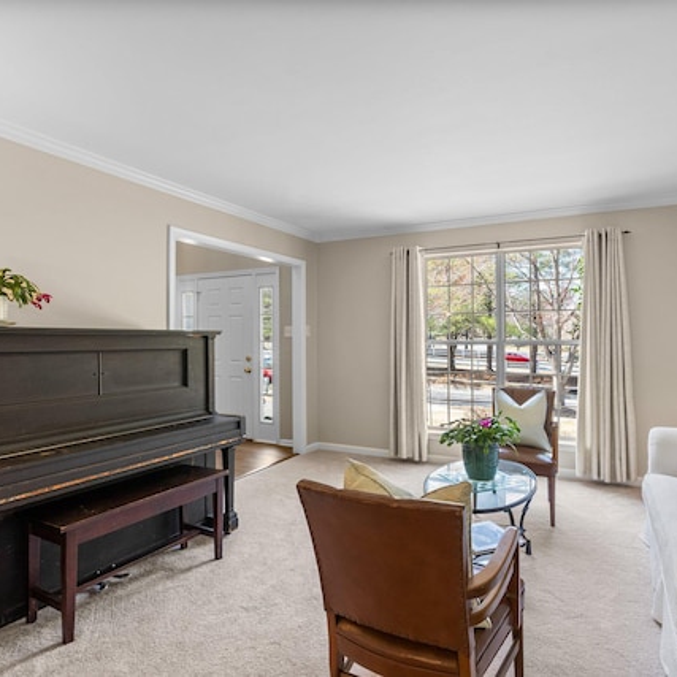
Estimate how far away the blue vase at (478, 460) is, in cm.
264.6
